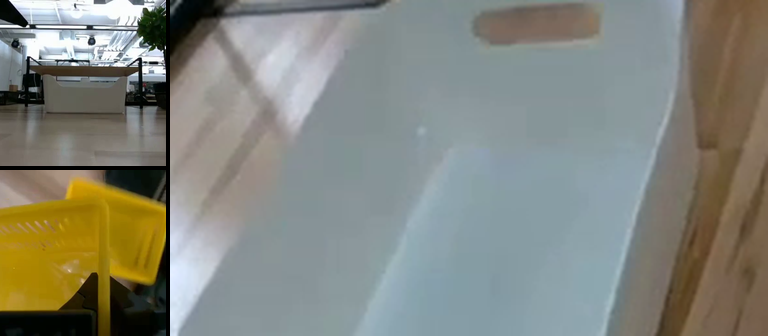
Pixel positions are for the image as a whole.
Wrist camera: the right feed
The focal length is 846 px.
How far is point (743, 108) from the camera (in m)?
0.361
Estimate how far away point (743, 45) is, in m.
0.386
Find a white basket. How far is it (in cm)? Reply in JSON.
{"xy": [470, 243], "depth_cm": 37.3}
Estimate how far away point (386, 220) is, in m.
0.382
